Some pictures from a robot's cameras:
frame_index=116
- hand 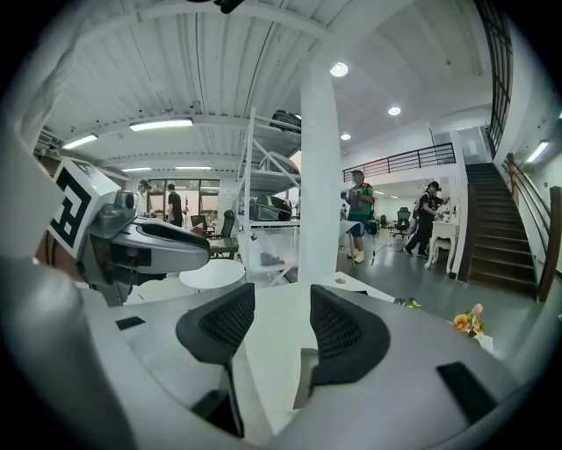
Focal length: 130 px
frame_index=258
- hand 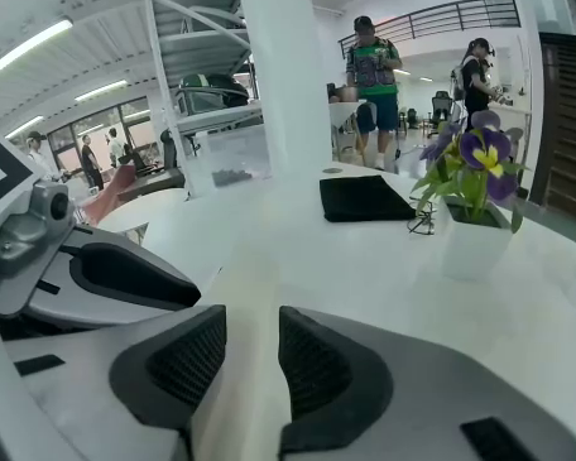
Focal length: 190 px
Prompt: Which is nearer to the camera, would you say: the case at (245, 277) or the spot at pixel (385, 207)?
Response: the case at (245, 277)

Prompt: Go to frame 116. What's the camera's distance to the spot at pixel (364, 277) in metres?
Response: 1.60 meters

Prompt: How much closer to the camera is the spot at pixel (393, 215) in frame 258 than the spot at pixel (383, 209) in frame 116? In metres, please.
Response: 4.64 meters

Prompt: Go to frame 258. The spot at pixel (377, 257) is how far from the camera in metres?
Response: 0.22 meters

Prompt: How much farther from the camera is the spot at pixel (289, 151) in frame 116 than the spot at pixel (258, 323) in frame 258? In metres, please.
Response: 1.37 meters

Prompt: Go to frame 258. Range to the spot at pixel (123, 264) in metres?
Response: 0.11 meters

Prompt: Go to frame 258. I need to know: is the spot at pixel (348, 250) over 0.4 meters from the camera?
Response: no

